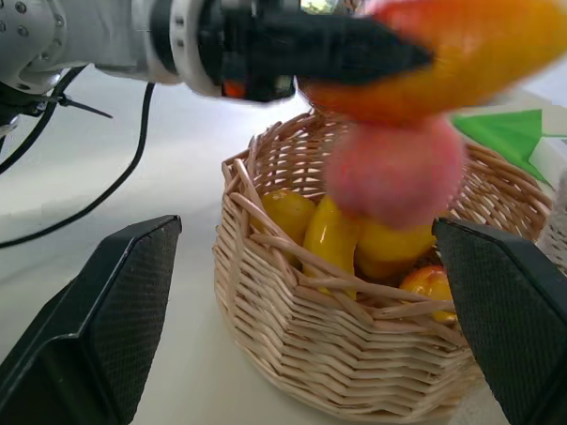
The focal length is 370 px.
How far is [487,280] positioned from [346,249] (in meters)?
0.137

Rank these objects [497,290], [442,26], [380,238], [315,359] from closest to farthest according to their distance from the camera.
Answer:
1. [497,290]
2. [442,26]
3. [315,359]
4. [380,238]

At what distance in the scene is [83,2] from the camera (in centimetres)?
17.3

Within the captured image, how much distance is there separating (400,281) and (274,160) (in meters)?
0.122

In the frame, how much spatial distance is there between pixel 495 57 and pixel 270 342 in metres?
0.163

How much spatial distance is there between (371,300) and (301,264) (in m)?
0.032

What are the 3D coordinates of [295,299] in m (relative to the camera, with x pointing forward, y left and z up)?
(0.162, -0.005, -0.038)

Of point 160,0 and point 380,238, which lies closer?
point 160,0

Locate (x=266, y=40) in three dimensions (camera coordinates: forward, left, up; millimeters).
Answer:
(156, 7, 73)

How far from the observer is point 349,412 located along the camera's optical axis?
0.622 ft

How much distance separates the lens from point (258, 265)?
174mm

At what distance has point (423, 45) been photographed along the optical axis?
138 millimetres

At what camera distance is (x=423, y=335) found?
143mm

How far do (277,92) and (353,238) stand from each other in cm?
9.5

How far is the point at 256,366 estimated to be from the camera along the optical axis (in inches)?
8.35

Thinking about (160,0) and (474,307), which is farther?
(160,0)

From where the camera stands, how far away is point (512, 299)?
7.0cm

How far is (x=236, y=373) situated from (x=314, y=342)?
0.234 ft

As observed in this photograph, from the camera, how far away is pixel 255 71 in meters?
0.167

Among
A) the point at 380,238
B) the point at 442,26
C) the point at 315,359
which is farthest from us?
the point at 380,238

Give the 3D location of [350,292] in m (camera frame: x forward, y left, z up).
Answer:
(0.145, -0.026, -0.031)

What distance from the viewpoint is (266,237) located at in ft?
0.529

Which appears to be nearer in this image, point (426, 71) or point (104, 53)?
point (426, 71)
